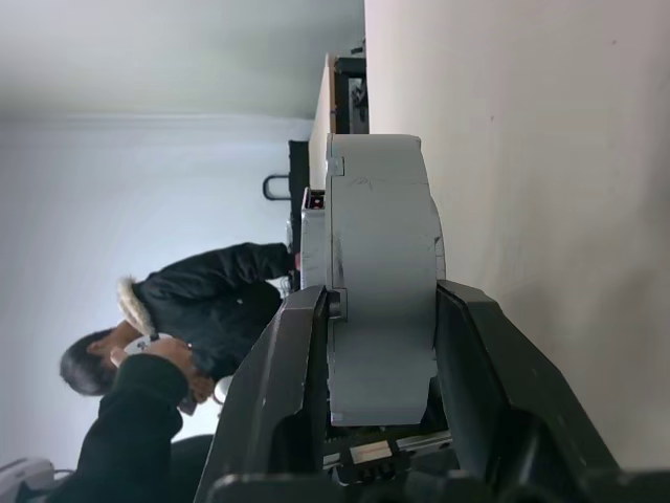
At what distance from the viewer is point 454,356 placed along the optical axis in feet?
0.26

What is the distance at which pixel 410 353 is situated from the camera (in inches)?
3.77

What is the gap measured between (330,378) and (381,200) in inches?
1.78

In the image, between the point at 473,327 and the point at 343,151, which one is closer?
the point at 473,327

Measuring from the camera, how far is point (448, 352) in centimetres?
8.4

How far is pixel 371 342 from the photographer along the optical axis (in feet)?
0.31

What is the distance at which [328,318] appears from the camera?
0.300 feet

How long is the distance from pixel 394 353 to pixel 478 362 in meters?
0.03

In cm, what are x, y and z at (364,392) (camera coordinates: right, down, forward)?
(0.9, 3.5, 10.1)

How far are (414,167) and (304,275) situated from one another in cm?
4.0

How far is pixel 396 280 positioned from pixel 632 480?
5.2cm

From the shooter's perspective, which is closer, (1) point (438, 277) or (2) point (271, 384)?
(2) point (271, 384)

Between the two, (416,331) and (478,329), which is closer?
(478,329)

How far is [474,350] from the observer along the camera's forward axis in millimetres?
71

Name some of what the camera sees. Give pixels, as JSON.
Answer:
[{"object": "person", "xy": [179, 314]}]

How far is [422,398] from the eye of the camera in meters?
0.10

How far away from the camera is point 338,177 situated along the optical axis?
0.11 meters

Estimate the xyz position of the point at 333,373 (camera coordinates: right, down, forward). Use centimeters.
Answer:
(0.1, 3.0, 10.0)
